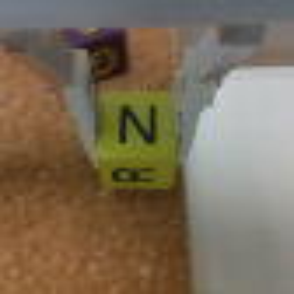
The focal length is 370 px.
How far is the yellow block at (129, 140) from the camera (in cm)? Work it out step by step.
Real span ≈ 3.5 cm
Endpoints: (99, 140), (173, 140)
Apparent span = 173 - 99 = 74 px
Depth = focal length · real span / apparent span = 370 · 3.5 / 74 = 17.5 cm
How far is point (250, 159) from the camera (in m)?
0.213
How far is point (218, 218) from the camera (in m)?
0.198
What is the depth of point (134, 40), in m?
0.266
